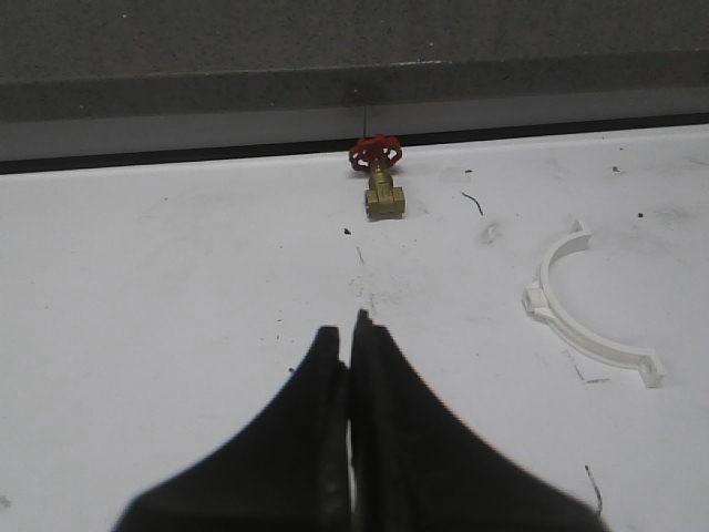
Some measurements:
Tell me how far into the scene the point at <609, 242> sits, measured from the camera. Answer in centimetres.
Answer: 47.6
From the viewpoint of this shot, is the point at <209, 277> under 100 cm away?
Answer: yep
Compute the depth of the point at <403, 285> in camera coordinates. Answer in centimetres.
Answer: 44.1
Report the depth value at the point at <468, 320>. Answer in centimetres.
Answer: 41.8
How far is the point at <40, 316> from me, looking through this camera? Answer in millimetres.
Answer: 416
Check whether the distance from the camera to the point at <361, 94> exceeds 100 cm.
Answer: nope
